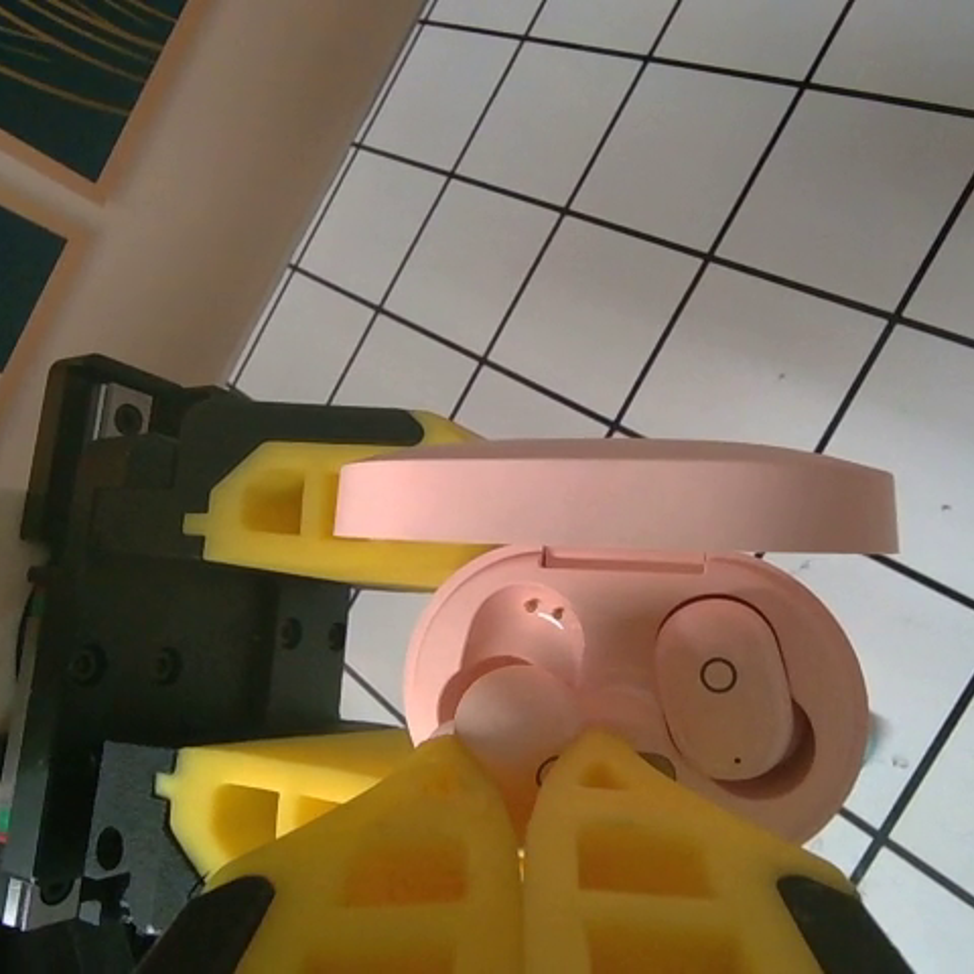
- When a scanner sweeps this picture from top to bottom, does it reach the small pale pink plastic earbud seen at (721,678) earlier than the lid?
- no
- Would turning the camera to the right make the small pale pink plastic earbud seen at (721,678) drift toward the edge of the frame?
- no
